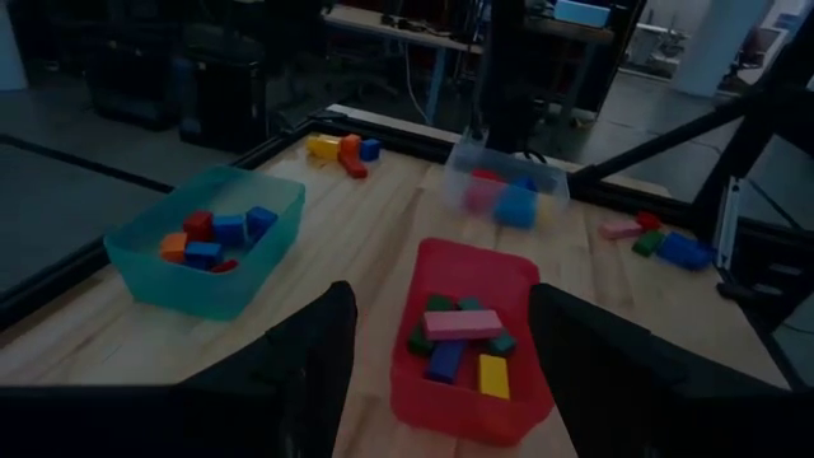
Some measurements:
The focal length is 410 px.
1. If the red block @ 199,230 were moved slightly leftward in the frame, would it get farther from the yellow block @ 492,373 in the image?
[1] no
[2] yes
2
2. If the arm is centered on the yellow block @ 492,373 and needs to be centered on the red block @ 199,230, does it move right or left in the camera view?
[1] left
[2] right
1
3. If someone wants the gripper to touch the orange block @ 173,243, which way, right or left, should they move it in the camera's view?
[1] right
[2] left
2
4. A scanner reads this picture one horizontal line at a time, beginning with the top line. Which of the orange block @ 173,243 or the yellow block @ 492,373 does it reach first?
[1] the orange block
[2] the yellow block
1
